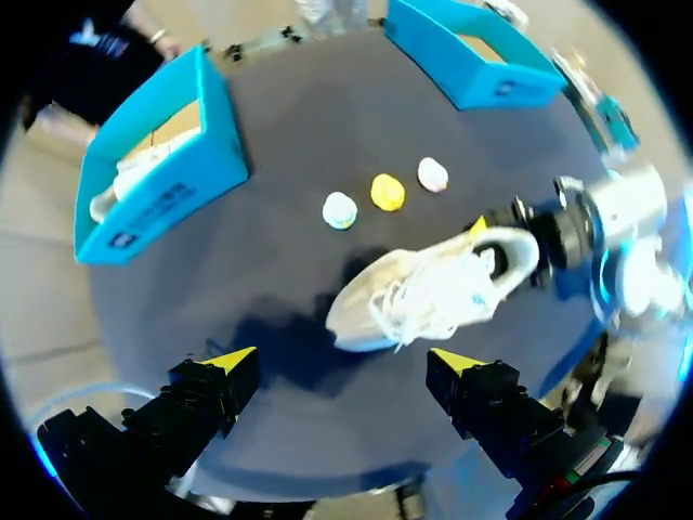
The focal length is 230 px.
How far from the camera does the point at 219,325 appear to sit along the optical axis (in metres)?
0.32

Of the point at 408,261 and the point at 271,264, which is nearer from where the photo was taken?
the point at 408,261

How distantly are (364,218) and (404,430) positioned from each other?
359mm

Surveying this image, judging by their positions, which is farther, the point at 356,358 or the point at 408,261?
the point at 356,358

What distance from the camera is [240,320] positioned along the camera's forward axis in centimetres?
31.9

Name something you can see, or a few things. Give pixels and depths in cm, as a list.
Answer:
- shoe (433, 294): 21.4 cm

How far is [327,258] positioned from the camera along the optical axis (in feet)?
1.06

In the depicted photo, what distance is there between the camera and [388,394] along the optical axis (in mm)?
312

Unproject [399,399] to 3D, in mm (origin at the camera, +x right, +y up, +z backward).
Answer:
(86, -213, -312)

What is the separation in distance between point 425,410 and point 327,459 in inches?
7.90

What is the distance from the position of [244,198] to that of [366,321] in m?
0.26

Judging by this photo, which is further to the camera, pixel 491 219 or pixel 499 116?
pixel 499 116

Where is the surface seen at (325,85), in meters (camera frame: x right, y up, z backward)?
(-0.037, 0.343, -0.337)

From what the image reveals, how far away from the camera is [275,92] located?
337 mm

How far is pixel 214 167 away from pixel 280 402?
367 mm

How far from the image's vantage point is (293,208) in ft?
1.07

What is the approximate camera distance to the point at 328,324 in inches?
10.49

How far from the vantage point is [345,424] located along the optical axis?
31.0cm
